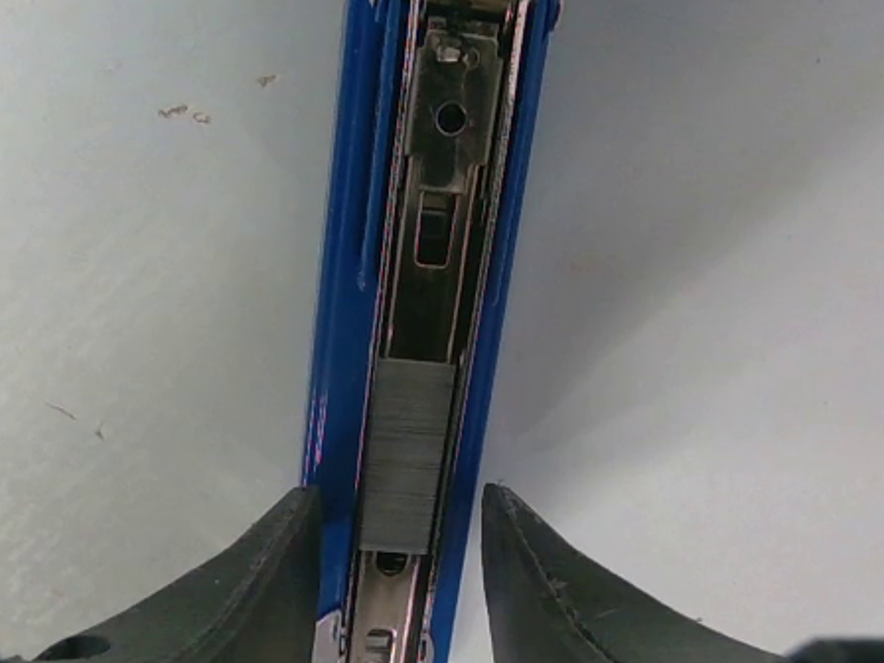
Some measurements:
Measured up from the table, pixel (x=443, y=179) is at 2.2 cm.
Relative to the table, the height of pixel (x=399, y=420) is 2.5 cm.
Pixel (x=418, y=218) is 2.2 cm above the table.
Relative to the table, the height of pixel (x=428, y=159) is 2.2 cm.
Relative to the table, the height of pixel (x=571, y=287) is 0.0 cm.
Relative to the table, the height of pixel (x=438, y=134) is 2.2 cm.
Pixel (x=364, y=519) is 2.6 cm above the table.
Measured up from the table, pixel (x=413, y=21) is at 2.1 cm.
